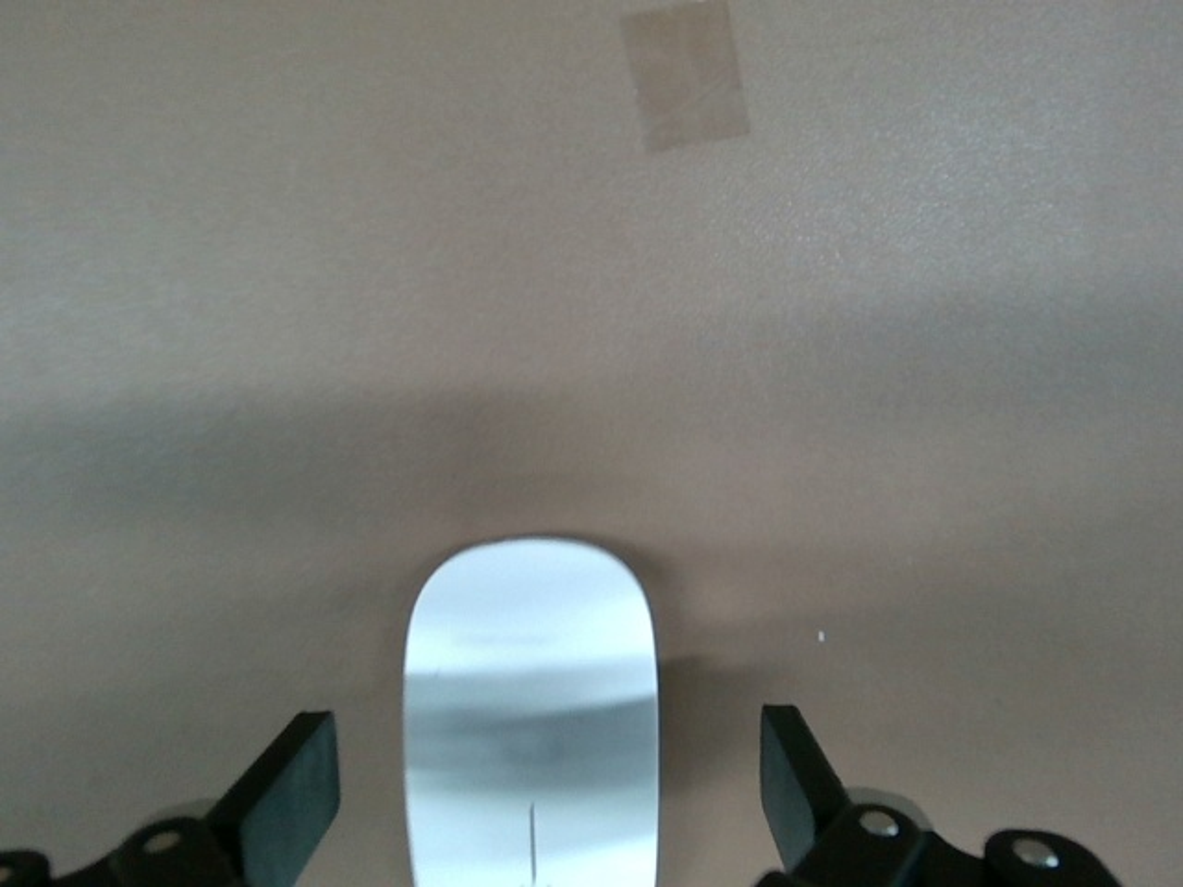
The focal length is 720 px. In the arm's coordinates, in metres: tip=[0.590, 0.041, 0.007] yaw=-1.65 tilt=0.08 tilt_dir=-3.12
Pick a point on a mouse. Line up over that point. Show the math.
Mouse: pixel (531, 714)
Going straight down, the gripper lands at: (552, 722)
Offset right in the picture ~ -0.004 m
Offset up in the picture ~ 0.005 m
Picture right, in the arm's axes = (cos(yaw), sin(yaw)) = (cos(-1.65), sin(-1.65)) = (-0.079, -0.997)
Picture up, in the arm's axes = (-sin(yaw), cos(yaw)) = (0.997, -0.079)
Move = offset right * picture right + offset up * picture up = -0.004 * (-0.079, -0.997) + 0.005 * (0.997, -0.079) = (0.005, 0.004) m
New position = tip + move = (0.590, 0.041) + (0.005, 0.004) = (0.595, 0.045) m
Distance to move = sqrt(0.005**2 + 0.004**2) = 0.006 m
Lined up already (within 0.02 m)? 0.006 < 0.02, so yes
